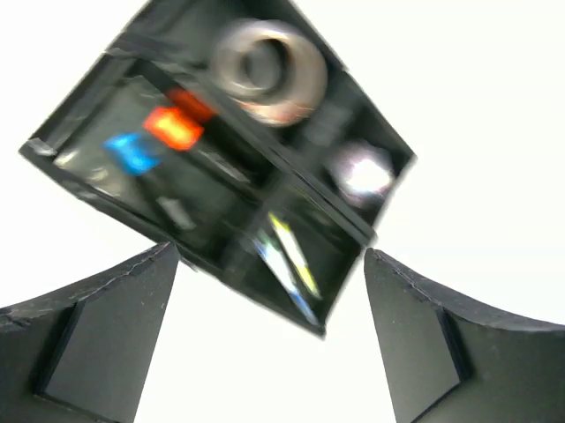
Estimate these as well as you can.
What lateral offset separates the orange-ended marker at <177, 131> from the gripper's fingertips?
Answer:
Left 9.4 centimeters.
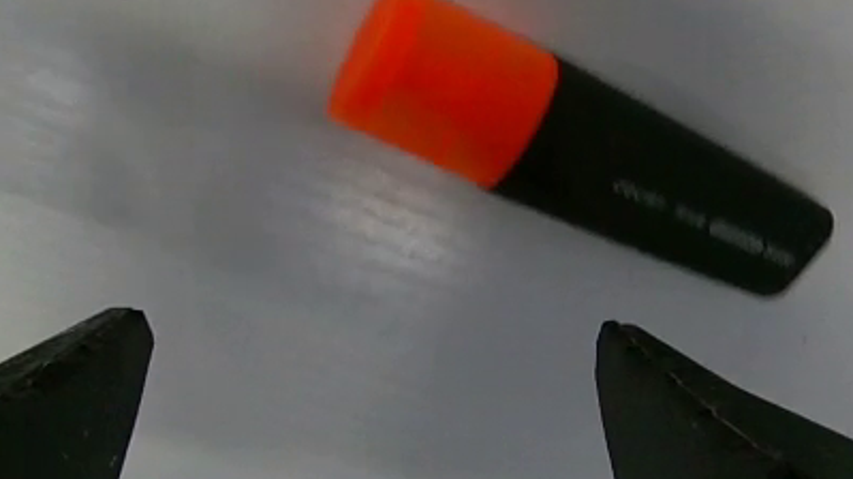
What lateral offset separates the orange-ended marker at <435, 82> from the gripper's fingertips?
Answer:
Right 1.2 centimeters.
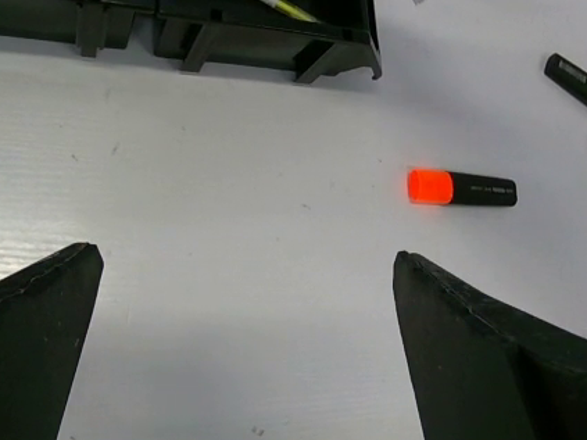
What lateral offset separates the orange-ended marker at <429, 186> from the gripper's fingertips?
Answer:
Right 13.5 centimeters.
